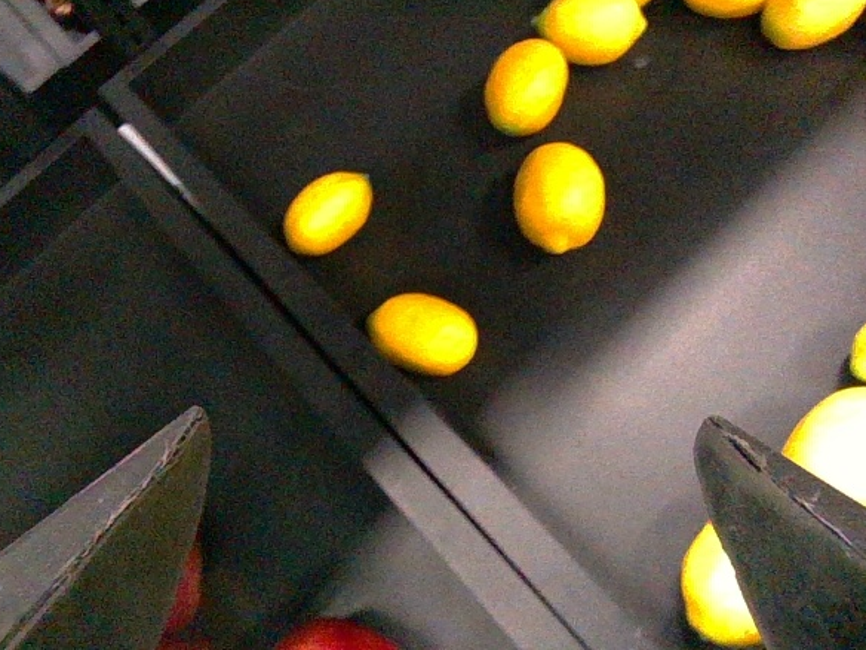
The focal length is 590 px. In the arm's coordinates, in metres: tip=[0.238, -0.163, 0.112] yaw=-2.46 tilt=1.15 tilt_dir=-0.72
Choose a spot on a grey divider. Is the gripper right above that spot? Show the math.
Grey divider: pixel (372, 428)
Spot straight below the gripper: (589, 611)
Gap right in the image ~ -0.116 m
Gap up in the image ~ 0.106 m
Image right, in the arm's axes = (cos(yaw), sin(yaw)) = (cos(-2.46), sin(-2.46)) = (-0.777, -0.630)
Image up, in the arm's axes = (-sin(yaw), cos(yaw)) = (0.630, -0.777)
Move = gap right * image right + gap up * image up = -0.116 * (-0.777, -0.630) + 0.106 * (0.630, -0.777) = (0.157, -0.009) m
Target = tip + move = (0.238, -0.163) + (0.157, -0.009) = (0.395, -0.172) m
Distance to move = sqrt(0.157**2 + (-0.009)**2) = 0.157 m
Lined up (within 0.02 m)? 0.157 >= 0.02, so no
